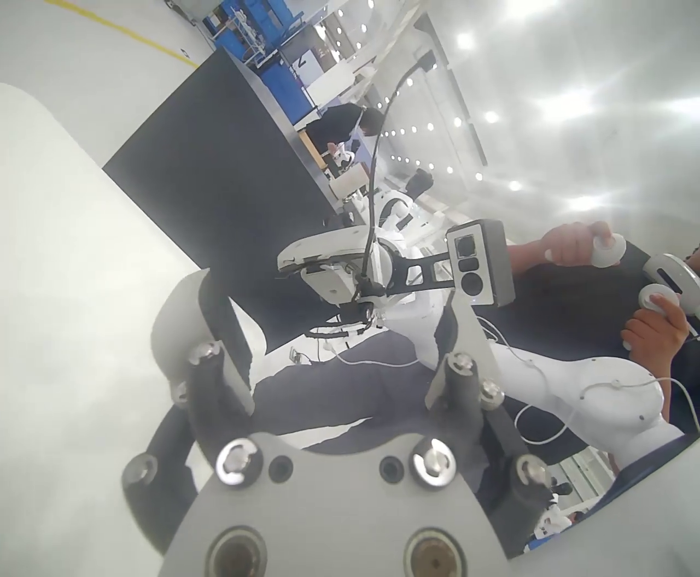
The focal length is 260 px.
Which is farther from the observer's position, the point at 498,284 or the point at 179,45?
the point at 179,45

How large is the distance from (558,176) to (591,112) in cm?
116.2

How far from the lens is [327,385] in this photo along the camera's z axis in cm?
62.7

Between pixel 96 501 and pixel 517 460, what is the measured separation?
0.34m

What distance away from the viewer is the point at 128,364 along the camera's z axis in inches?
12.18

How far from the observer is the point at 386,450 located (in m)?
0.07

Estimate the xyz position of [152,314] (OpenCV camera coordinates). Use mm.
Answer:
(-270, 37, 371)

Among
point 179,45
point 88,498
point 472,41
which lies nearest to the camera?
point 88,498

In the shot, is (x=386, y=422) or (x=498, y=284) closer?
(x=498, y=284)

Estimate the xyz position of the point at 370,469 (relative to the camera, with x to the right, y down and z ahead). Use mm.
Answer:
(7, 43, 61)

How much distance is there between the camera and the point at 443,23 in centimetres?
418.5

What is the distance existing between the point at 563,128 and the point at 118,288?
5.58 meters

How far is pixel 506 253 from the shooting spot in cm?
19.7

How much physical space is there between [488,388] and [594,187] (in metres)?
5.72

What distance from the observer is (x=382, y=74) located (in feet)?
18.21

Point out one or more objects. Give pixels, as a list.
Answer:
- tie [374,164]

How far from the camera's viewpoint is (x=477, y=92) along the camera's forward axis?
453.0 centimetres

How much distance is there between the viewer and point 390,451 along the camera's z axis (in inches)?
2.53
